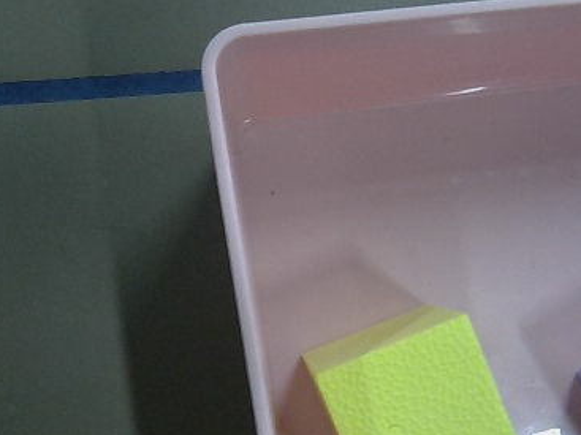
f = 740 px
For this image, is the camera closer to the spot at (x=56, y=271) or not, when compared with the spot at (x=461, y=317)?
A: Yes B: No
B: No

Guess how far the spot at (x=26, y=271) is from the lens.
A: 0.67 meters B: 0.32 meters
B: 0.32 meters

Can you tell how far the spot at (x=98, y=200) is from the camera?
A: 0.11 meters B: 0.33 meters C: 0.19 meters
B: 0.33 meters

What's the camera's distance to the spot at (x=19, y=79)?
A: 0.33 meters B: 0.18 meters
A: 0.33 meters

